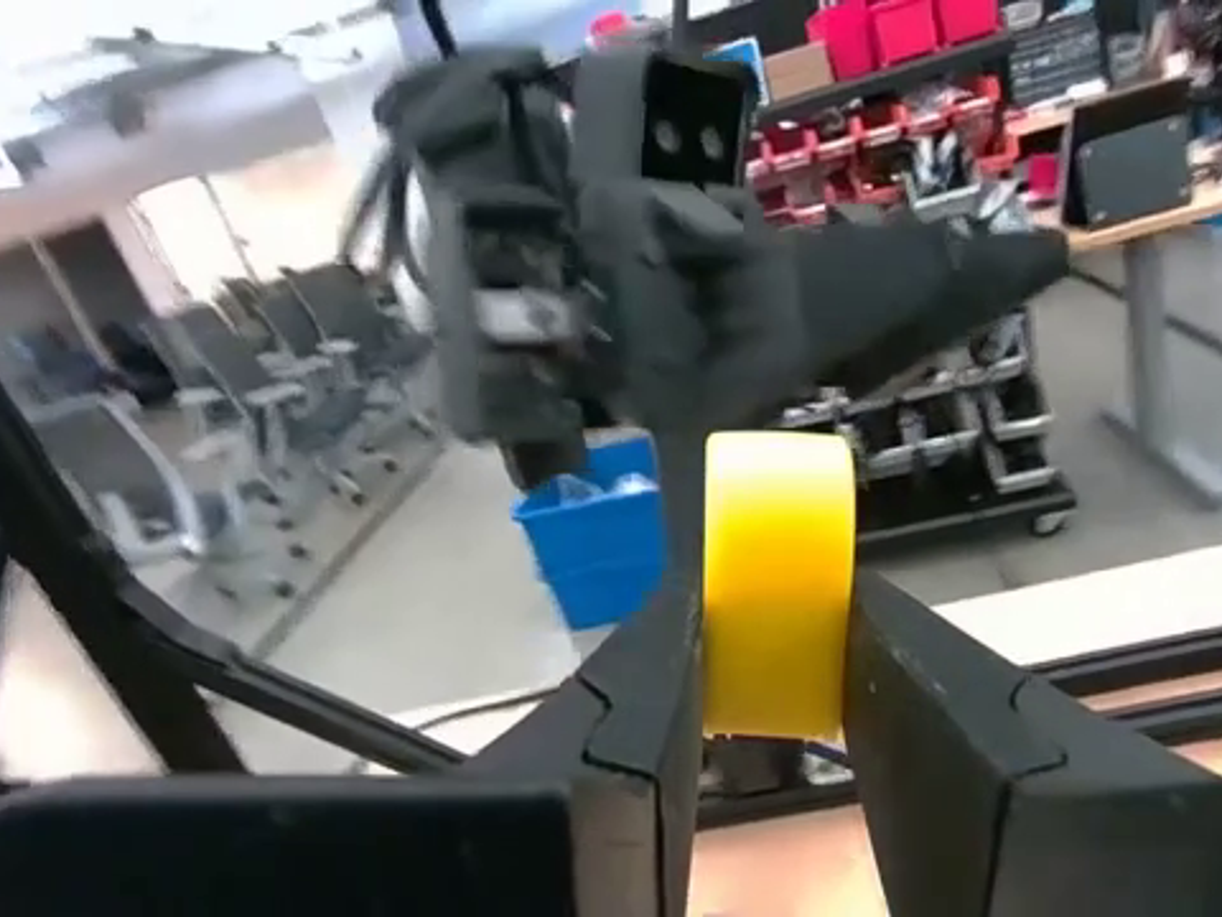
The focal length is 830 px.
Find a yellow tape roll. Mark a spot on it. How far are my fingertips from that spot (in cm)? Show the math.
Where the fingertips would meet: pixel (766, 603), depth ≈ 10.9 cm
Yellow tape roll: pixel (777, 584), depth ≈ 9.6 cm
Ahead = object depth - fingertip depth = 9.6 - 10.9 = -1.3 cm
Right of the fingertips ≈ 0.0 cm
Down from the fingertips ≈ -0.4 cm
Total distance = √(ahead² + right² + down²) = √((-1.3)² + 0.0² + (-0.4)²) = 1.4 cm
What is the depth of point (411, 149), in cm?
27.2
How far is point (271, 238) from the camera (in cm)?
473.2
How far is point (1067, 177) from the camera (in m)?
1.849
